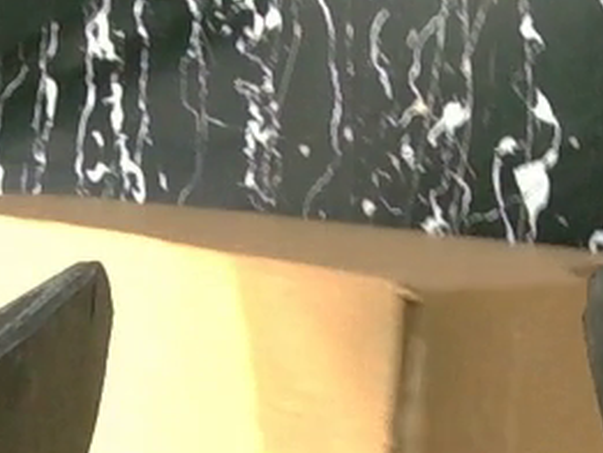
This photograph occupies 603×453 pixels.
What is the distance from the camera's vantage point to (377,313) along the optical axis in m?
0.157

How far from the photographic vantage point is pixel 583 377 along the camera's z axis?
0.640ft

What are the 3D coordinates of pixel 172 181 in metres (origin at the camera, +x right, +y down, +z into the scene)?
(-0.068, -0.025, 0.486)

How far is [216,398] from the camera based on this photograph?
0.185 meters

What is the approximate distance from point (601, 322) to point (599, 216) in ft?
0.643

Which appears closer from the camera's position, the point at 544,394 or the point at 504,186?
the point at 544,394

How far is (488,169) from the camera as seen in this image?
1.168ft

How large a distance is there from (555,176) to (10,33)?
355mm

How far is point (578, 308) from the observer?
19.2cm

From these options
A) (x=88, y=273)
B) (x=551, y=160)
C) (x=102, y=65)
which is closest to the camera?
(x=88, y=273)

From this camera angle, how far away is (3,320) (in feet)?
0.387

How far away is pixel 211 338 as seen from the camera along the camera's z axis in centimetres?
18.7

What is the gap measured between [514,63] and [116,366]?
0.701ft

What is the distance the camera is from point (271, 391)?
0.174m

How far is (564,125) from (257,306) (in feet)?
0.648

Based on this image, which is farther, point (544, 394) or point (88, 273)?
point (544, 394)

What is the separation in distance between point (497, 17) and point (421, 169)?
70 millimetres

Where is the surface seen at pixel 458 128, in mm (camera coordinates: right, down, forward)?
(65, -41, 367)

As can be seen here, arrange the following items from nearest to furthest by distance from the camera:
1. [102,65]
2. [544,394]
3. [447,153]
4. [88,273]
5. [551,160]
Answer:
[88,273] < [544,394] < [551,160] < [447,153] < [102,65]

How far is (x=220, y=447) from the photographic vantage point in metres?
0.184

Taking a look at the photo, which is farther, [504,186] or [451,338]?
[504,186]

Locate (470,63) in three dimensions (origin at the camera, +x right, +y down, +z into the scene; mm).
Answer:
(70, -67, 366)

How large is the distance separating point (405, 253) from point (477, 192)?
14.0 cm
